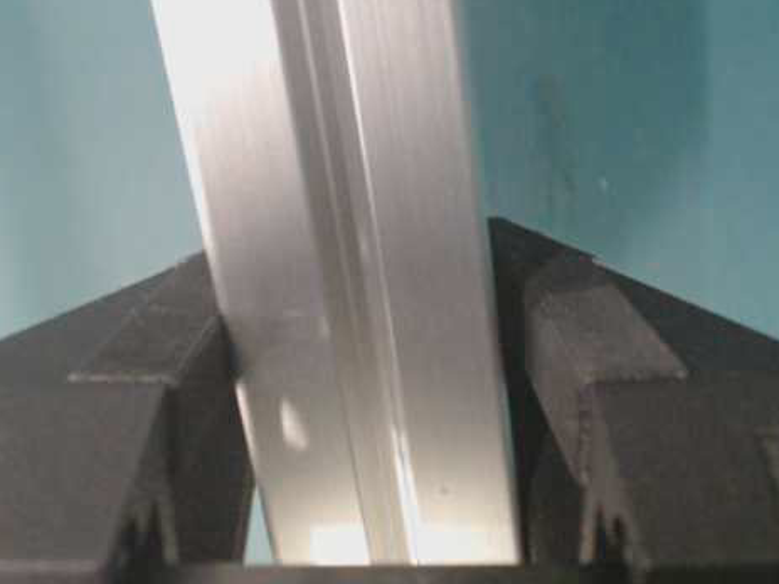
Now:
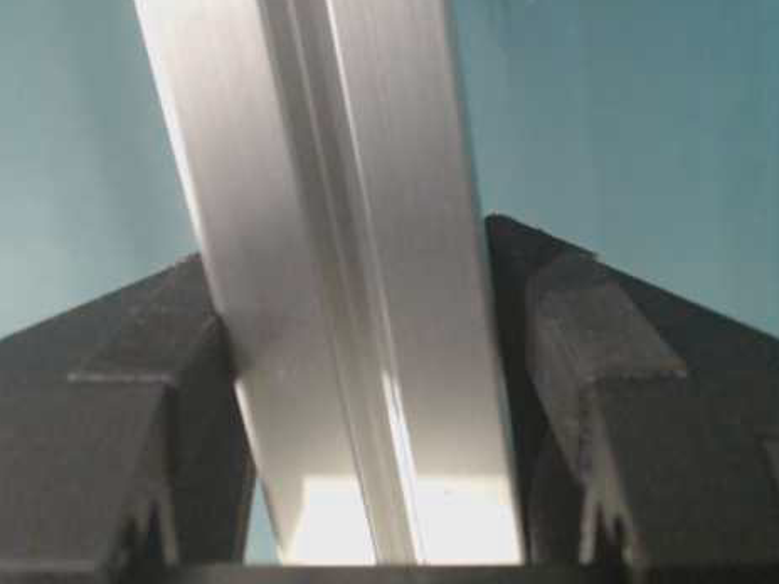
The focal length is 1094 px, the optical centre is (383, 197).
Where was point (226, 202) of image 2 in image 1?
moved
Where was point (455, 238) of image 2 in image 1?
moved
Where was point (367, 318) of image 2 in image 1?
moved
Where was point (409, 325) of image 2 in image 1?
moved
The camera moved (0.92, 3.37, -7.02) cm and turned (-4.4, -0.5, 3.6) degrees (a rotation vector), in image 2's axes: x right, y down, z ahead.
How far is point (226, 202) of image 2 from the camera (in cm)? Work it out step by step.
Match in image 1: it moved, so can't triangulate
Depth ≈ 11.7 cm
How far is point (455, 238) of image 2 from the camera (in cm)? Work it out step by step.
Match in image 1: it moved, so can't triangulate
Depth ≈ 11.8 cm
